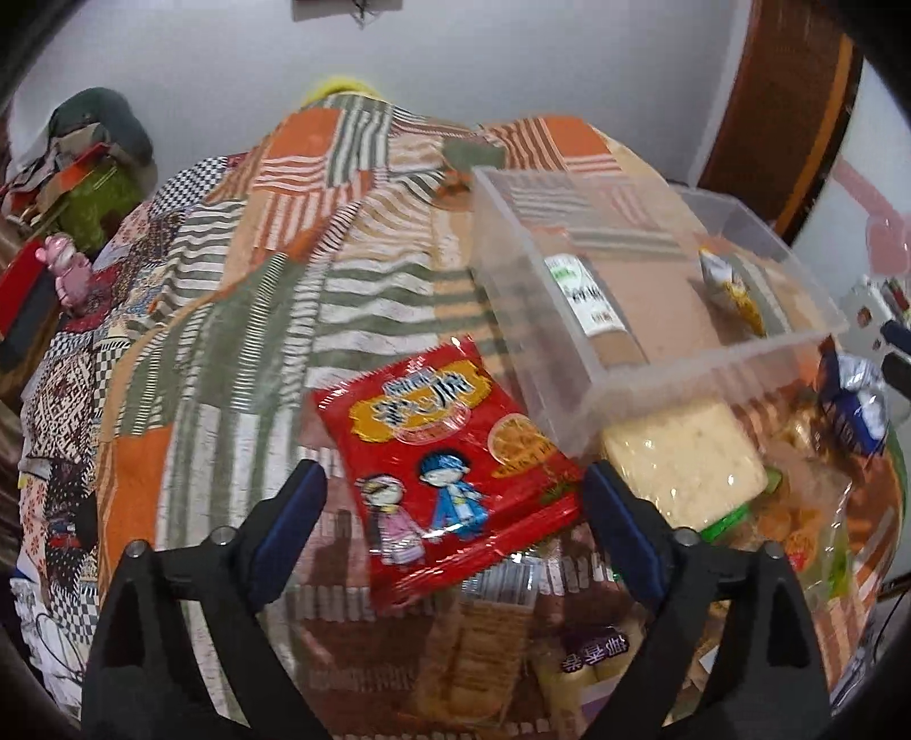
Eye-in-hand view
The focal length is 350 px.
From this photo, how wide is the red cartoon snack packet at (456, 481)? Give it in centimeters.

Around 7.5 cm across.

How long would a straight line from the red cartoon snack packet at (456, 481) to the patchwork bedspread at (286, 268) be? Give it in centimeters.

19.9 cm

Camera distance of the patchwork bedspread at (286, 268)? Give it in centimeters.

About 22.6 cm.

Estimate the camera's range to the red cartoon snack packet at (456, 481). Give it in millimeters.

121 mm.

